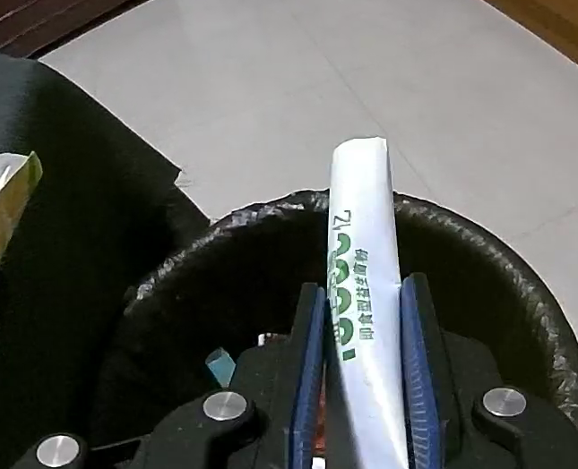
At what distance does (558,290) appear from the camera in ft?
2.420

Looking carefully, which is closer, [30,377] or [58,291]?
[30,377]

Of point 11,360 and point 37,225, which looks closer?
point 11,360

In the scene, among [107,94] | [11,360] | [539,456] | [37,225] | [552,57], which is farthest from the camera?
[107,94]

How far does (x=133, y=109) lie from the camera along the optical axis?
1266 millimetres

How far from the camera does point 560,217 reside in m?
0.817

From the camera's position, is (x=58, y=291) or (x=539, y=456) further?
(x=58, y=291)

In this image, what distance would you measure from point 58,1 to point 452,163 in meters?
1.293

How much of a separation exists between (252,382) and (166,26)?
5.250 feet

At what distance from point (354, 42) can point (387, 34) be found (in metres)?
0.086

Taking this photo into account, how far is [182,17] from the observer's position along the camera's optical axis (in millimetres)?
1534

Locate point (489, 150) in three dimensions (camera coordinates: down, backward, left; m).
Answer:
(-0.149, -0.949, -0.365)

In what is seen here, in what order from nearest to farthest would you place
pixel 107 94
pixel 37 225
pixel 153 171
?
pixel 37 225
pixel 153 171
pixel 107 94

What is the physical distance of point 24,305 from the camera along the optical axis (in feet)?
0.669

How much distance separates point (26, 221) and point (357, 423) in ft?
0.573

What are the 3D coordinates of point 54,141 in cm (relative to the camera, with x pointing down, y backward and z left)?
(-4.3, -25.6, 11.9)

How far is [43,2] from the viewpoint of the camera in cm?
146.4

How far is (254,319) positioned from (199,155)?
815 millimetres

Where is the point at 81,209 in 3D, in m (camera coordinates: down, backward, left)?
(-0.010, -0.270, 0.107)

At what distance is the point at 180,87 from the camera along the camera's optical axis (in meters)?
1.289

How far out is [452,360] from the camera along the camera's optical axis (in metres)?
0.089

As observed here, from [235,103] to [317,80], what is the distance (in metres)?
0.192

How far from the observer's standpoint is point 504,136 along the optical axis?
3.158 ft
